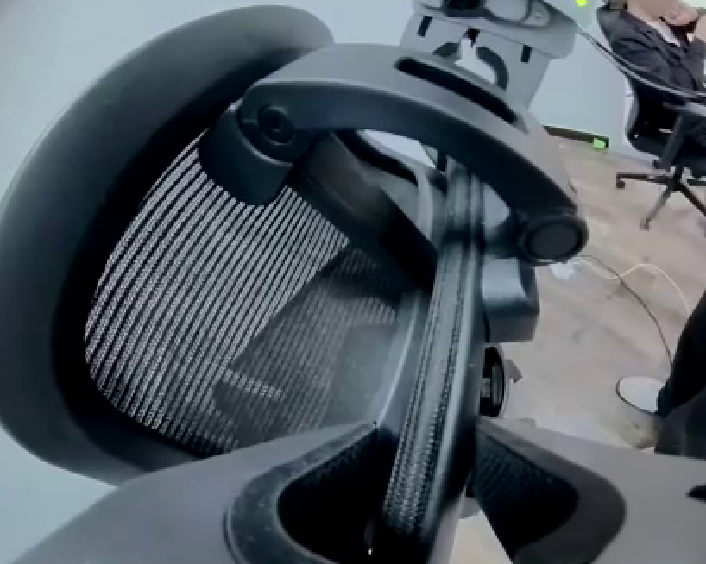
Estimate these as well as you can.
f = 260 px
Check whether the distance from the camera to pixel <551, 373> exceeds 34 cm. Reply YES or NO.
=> YES
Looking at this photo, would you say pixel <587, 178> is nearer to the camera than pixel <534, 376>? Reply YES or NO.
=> NO
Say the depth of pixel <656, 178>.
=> 69.8 cm
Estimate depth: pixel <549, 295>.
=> 100.6 cm
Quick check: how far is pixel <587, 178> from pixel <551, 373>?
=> 134.8 cm
